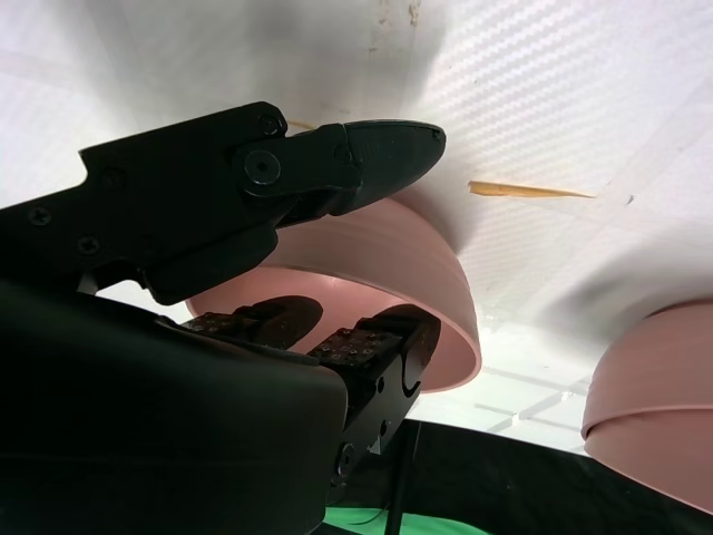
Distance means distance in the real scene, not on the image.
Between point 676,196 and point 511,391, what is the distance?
23.8 cm

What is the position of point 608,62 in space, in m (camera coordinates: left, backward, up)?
(-0.070, -0.122, 0.058)

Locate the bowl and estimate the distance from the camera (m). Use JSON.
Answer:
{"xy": [379, 268], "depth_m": 0.130}

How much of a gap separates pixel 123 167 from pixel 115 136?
0.434 ft

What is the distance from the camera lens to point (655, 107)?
0.428ft

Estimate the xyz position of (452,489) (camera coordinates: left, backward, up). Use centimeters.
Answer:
(-16.5, -77.4, -38.9)

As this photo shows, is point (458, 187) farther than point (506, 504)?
No

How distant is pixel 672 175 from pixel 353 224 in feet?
0.371

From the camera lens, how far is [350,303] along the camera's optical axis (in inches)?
8.80

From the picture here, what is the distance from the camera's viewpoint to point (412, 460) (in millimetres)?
792

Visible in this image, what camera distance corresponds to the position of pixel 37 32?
14.6 cm

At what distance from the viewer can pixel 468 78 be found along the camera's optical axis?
134mm

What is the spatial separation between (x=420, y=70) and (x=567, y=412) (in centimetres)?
34.8

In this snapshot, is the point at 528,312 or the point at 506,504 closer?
the point at 528,312

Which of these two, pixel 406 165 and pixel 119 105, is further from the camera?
pixel 119 105

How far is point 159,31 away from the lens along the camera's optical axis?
0.138 metres

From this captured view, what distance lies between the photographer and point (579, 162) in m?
0.153

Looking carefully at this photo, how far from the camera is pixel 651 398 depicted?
167 mm
